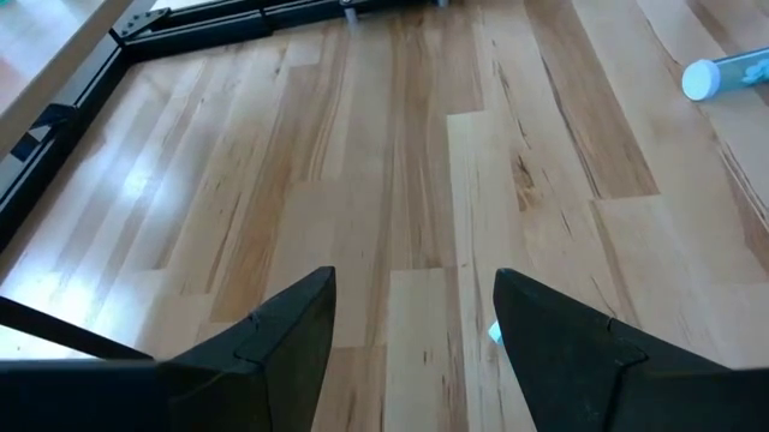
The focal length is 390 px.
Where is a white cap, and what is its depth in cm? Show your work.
Position in the image: (701, 82)
Endpoints: (701, 60), (701, 100)
Apparent size = 100 − 60 = 40 px
Real size ≈ 2.7 cm
Distance = focal length × real size ÷ apparent size = 390 × 2.7 ÷ 40 = 26.3 cm
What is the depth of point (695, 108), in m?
0.278
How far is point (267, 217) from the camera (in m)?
0.306
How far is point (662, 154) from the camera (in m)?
0.262
